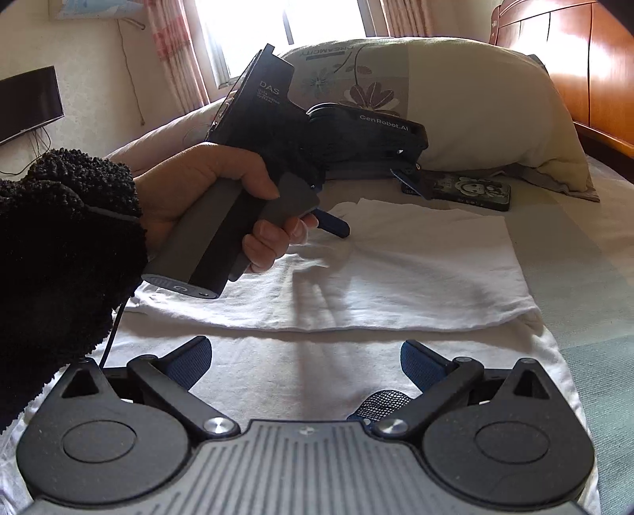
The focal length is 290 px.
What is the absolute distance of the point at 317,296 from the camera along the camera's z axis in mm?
252

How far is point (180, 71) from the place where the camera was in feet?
6.525

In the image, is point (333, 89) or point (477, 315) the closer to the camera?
point (477, 315)

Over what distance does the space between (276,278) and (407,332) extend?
13.9 centimetres

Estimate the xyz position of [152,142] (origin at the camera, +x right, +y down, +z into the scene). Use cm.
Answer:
(-50.1, -42.1, 79.7)

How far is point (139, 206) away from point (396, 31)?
235.0cm

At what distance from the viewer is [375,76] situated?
395mm

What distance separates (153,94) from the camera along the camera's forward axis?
209.2cm

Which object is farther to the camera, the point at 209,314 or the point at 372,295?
the point at 209,314

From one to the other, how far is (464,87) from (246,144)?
0.385 metres

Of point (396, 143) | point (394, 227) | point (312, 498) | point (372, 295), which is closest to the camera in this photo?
point (312, 498)

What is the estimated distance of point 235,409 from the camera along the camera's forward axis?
0.178 meters

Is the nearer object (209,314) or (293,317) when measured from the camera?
(293,317)

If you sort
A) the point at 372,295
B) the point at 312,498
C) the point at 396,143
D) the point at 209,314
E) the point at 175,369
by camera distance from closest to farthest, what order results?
1. the point at 312,498
2. the point at 175,369
3. the point at 396,143
4. the point at 372,295
5. the point at 209,314

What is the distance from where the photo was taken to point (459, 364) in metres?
0.086

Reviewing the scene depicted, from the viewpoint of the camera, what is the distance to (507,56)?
1.060ft

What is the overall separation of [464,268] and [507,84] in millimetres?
352

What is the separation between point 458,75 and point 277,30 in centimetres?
241.1

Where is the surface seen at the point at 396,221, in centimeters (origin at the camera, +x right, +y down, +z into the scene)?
(10.3, -5.8, 32.5)

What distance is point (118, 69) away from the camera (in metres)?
1.734

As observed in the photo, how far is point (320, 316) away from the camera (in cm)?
23.2

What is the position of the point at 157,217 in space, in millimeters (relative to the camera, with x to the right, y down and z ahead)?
(-85, -31, 150)

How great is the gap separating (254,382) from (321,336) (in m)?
0.060
